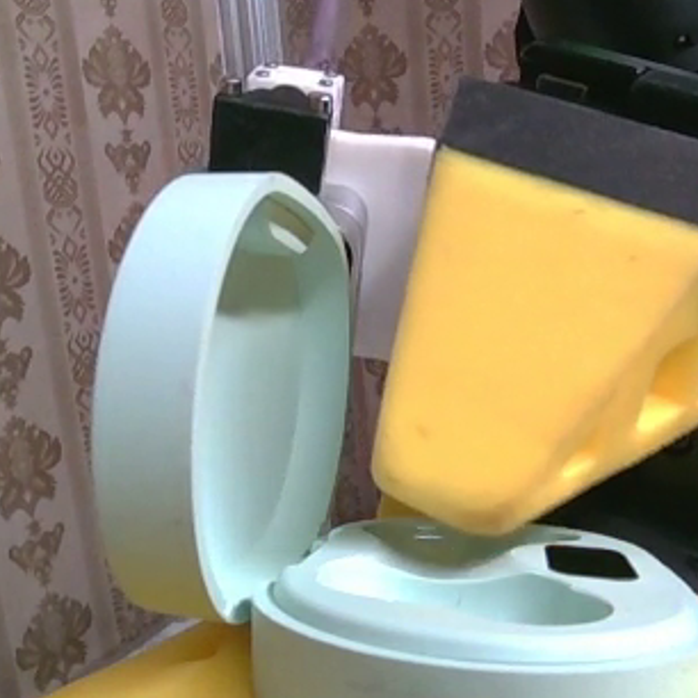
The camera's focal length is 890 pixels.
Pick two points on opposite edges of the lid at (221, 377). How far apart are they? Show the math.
True size ≈ 3.6 cm
Edges: (194, 615), (246, 173)
Apparent size = √((246 - 194)² + (615 - 173)²) = 445 px
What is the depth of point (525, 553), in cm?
8.3
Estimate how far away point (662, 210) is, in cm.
8.7
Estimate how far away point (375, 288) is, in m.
0.175
